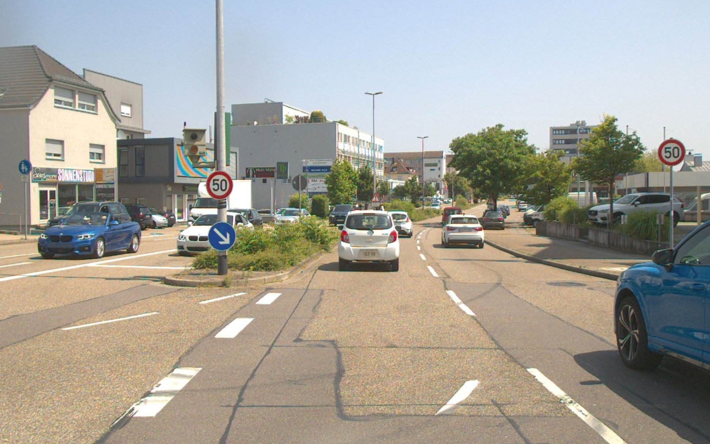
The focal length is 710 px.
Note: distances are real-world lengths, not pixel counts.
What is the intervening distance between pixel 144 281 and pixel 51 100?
3752 cm

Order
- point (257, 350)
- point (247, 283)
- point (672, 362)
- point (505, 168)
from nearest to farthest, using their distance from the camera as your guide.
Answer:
point (672, 362) < point (257, 350) < point (247, 283) < point (505, 168)

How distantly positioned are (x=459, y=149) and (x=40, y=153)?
3674 cm

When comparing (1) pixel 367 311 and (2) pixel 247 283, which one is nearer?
(1) pixel 367 311

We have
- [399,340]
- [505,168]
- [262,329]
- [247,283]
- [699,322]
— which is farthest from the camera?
[505,168]

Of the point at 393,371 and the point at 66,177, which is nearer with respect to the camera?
the point at 393,371

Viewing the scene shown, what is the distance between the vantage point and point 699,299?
5.99 metres

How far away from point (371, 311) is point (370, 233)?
6.81m

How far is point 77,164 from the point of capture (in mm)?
50668

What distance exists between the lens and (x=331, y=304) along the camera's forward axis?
1190 cm

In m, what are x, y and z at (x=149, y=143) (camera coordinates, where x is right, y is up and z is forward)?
(-17.94, 6.49, 62.24)

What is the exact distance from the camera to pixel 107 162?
5430 cm

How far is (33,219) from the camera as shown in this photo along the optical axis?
4622 cm

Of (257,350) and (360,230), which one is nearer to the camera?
(257,350)

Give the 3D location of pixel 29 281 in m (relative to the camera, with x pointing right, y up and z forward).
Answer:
(-6.88, -1.19, 15.15)

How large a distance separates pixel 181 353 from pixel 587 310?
679 centimetres

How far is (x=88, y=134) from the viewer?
5184 cm

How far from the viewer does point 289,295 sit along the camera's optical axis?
13127 mm

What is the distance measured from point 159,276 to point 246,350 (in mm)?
9117

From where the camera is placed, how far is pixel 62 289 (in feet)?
45.0

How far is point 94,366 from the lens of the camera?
702 centimetres

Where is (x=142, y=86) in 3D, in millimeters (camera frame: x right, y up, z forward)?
(-22073, 13419, 74015)

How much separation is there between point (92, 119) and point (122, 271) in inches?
1512
